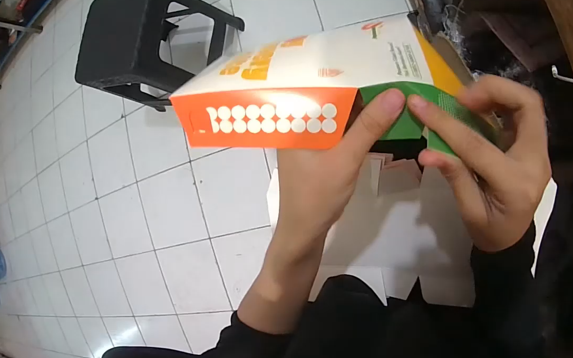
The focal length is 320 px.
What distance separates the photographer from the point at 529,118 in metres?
0.126

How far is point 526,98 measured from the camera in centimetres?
12.5

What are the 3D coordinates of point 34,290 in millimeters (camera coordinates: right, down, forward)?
(-1713, 663, 1576)

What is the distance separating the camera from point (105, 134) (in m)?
1.319

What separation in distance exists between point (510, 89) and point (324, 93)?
3.89 inches

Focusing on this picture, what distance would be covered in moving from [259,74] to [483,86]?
12.2 centimetres

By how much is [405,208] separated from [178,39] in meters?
1.206

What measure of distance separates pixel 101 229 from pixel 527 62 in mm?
1718

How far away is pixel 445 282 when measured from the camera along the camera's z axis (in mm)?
328

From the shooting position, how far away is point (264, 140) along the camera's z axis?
183 mm

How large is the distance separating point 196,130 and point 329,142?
0.079m

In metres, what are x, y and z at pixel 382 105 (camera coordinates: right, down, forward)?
(0.051, -0.041, 0.166)

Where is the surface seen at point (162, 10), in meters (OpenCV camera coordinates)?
(-0.329, -0.450, 0.721)

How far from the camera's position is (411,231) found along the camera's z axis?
34.0cm

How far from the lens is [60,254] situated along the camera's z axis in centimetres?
150.0

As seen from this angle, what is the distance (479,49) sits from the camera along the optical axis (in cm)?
61.2

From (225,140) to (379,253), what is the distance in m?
0.252

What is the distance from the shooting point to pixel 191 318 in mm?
1276
